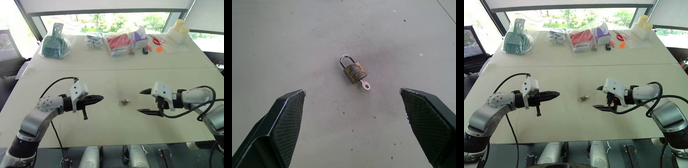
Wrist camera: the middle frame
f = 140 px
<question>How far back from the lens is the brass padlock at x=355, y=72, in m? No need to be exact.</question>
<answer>0.18 m</answer>
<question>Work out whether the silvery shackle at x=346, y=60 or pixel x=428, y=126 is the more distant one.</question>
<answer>The silvery shackle at x=346, y=60</answer>
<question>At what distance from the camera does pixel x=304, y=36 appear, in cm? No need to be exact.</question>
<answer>21 cm</answer>
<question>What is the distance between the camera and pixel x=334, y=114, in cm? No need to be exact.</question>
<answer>17 cm</answer>
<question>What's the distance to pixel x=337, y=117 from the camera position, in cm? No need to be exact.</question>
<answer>16 cm</answer>
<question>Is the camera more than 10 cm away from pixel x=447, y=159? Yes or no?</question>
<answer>No</answer>
